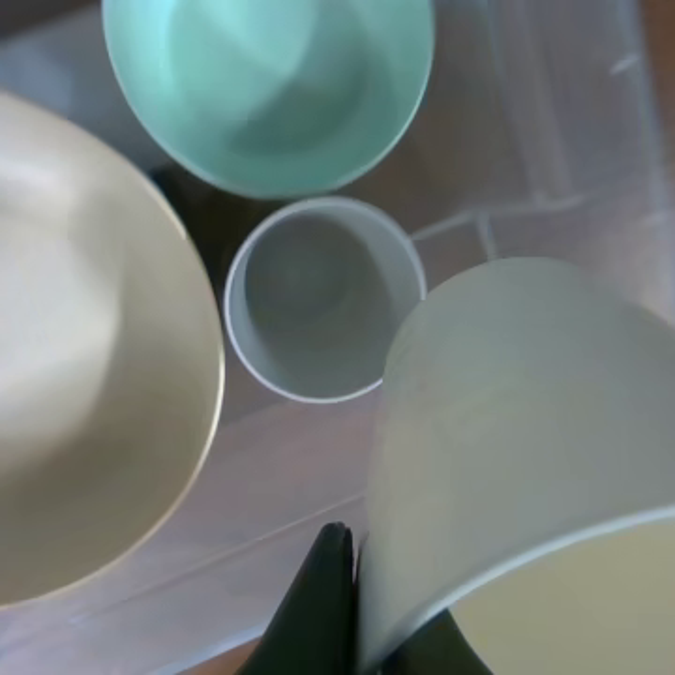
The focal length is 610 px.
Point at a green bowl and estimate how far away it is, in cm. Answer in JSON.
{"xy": [274, 85], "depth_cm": 26.9}
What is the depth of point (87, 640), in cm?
34.6
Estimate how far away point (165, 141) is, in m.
0.229
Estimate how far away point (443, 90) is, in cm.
30.8
